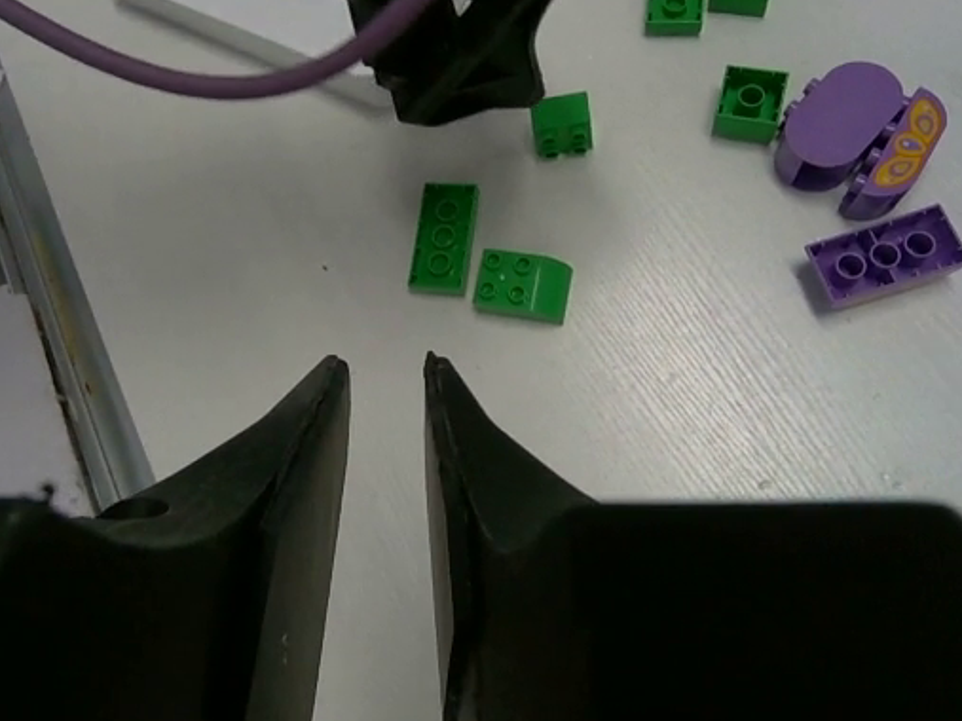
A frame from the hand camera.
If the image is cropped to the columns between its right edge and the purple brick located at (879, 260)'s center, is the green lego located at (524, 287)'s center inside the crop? no
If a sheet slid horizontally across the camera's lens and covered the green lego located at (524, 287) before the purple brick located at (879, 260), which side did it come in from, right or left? left
